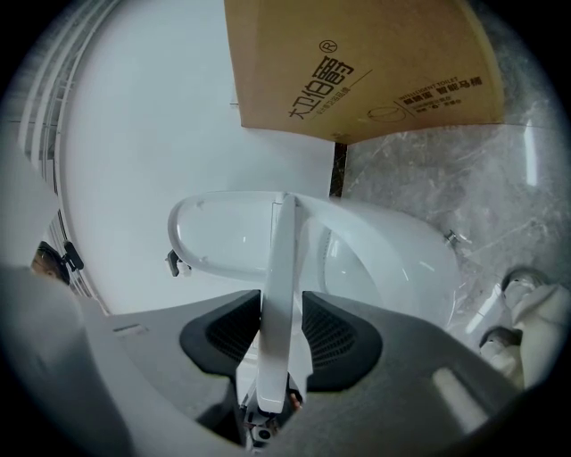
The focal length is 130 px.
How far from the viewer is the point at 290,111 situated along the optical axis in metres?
0.415

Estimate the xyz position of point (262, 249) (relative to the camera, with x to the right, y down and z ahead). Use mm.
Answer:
(-91, 100, 566)

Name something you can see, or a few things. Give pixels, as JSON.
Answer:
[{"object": "seat", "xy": [283, 251]}]

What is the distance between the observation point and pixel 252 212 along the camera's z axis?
1.731 feet

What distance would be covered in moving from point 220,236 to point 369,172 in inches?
30.38

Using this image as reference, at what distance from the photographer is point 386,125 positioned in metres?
0.369

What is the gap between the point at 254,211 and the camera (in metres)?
0.526

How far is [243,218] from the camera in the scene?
0.538m

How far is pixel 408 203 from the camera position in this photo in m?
0.404

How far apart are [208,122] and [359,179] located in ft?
2.880

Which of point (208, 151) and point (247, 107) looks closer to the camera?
point (247, 107)

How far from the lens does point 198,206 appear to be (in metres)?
0.511

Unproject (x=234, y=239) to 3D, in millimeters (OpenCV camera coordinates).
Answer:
(-216, 59, 563)

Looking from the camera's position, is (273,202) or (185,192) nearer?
(273,202)

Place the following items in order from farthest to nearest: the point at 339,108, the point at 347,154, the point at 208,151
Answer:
the point at 347,154
the point at 208,151
the point at 339,108

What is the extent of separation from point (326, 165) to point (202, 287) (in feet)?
3.859

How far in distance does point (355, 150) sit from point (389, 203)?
0.377 metres

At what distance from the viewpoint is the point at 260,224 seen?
21.49 inches
